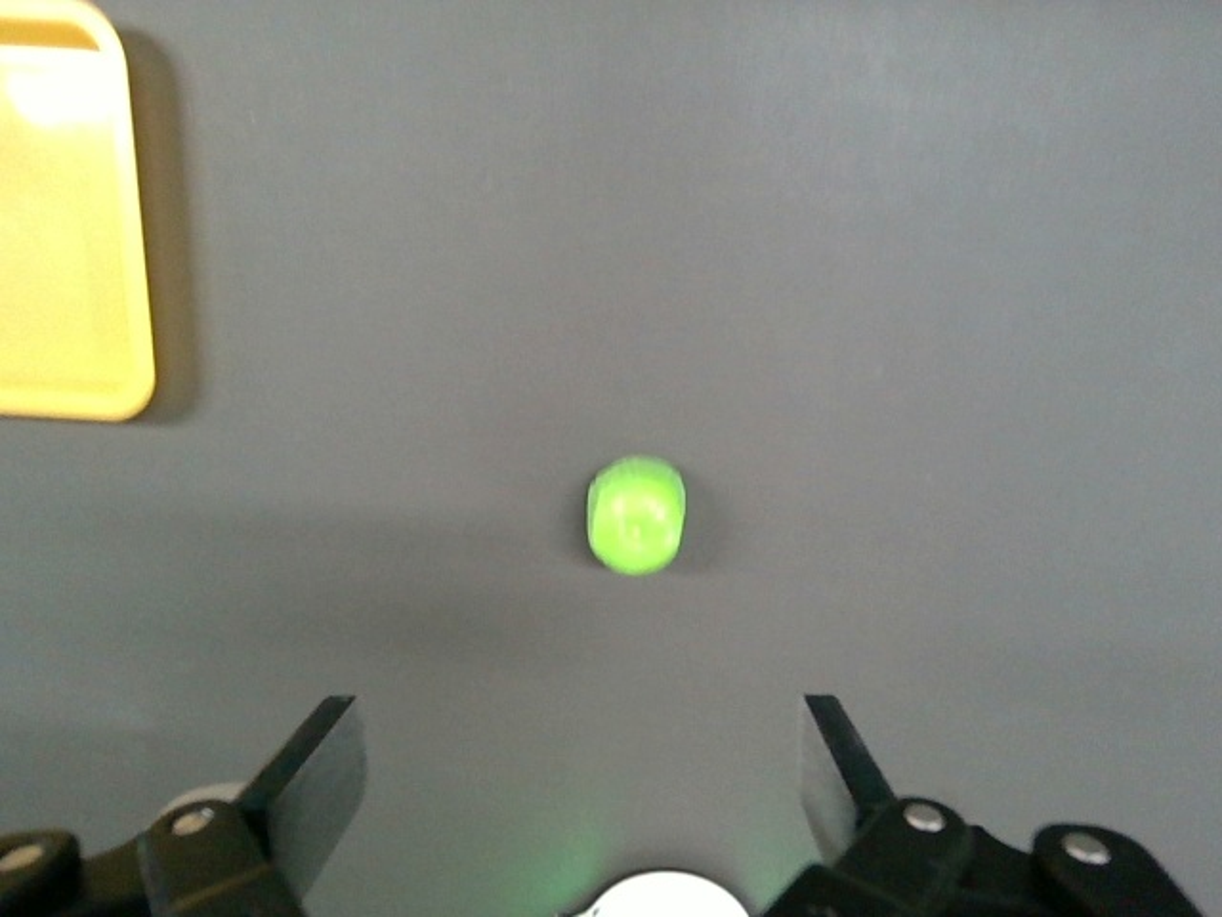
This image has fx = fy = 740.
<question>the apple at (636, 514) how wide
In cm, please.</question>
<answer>6.7</answer>
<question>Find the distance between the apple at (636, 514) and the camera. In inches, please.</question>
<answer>19.0</answer>
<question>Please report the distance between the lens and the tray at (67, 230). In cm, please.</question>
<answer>50.8</answer>
